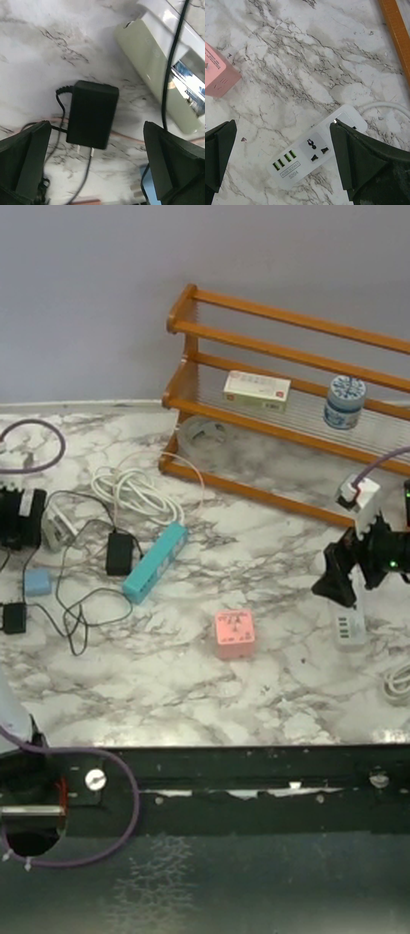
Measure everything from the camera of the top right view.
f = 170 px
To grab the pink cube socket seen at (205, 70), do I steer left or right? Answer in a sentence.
To bring the tool in line with the pink cube socket seen at (205, 70), nudge it left.
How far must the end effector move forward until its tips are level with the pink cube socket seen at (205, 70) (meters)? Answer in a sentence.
Depth-wise, along the approach, the pink cube socket seen at (205, 70) lies in front of the fingers by 0.113m.
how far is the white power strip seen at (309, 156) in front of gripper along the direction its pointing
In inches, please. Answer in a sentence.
For the fingertips to be even with the white power strip seen at (309, 156), the arm must advance 0.7in.
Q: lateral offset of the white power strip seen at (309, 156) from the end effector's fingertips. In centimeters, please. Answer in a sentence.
The arm's lateral step to align the jaws with the white power strip seen at (309, 156) is 3.5cm to the right.
